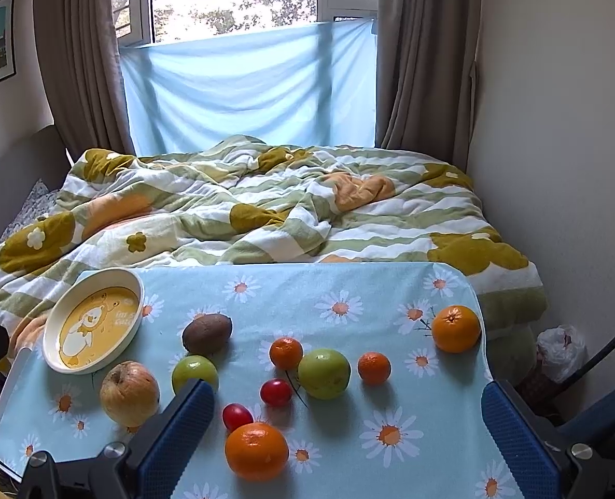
> The spot at (x=353, y=75) — depth? Round it.
about 1.4 m
> The spot at (x=175, y=67) — depth? Round it.
about 1.3 m
> The spot at (x=105, y=116) — depth? Round it.
about 1.3 m
> The spot at (x=110, y=365) — depth? Round it.
about 0.4 m
